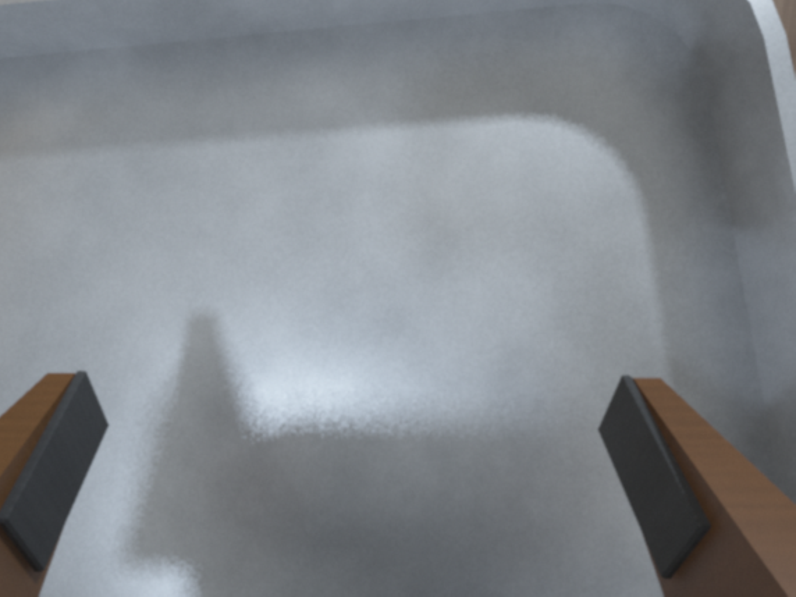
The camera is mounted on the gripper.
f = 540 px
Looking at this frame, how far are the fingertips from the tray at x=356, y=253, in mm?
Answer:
around 48 millimetres
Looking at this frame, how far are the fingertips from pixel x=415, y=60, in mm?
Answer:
around 93 millimetres
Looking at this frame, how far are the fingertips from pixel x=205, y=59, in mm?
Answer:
around 105 millimetres
